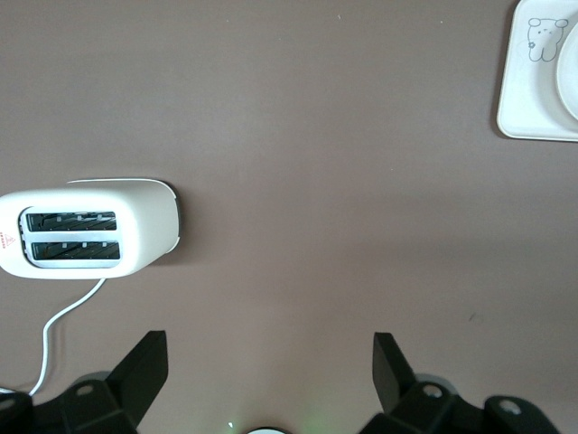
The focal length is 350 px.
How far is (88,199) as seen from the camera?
1.549 ft

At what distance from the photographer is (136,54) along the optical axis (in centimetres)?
58.6

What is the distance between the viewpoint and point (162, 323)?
67.5 centimetres

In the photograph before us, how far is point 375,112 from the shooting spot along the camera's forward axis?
23.12 inches

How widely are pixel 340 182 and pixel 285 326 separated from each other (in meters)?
0.29

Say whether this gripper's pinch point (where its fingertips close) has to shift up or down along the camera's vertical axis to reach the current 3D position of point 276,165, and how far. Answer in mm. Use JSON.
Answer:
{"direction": "up", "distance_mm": 159}

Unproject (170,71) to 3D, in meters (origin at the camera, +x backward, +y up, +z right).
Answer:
(-0.589, 0.252, -0.206)

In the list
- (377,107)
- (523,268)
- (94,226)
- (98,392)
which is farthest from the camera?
(523,268)

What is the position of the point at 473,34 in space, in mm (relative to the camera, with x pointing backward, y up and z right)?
(-559, 300, 293)

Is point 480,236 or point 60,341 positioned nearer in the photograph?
point 480,236

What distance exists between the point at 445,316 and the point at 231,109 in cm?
53.7

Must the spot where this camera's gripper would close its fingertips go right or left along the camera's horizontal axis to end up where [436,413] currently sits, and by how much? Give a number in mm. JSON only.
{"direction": "right", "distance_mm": 50}

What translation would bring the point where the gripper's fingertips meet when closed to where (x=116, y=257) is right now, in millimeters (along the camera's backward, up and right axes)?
(-335, 10, -240)

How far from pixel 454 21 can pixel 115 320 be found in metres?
0.80

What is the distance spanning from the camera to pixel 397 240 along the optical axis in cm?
62.5

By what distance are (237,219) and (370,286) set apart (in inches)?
10.69

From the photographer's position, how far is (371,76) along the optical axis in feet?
1.89

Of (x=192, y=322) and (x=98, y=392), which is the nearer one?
(x=98, y=392)

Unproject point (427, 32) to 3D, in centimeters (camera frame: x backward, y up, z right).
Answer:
(-56.1, 30.5, 21.9)

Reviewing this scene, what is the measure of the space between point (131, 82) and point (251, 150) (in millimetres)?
235

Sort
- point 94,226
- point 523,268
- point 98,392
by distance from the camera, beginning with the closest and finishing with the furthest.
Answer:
1. point 98,392
2. point 94,226
3. point 523,268

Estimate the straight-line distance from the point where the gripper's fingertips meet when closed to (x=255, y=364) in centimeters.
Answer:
56.6

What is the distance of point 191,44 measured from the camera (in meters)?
0.58

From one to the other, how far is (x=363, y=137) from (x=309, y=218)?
0.547ft

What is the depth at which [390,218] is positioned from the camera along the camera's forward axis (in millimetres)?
619

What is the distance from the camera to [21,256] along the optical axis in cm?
49.0

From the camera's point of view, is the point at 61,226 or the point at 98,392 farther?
the point at 61,226
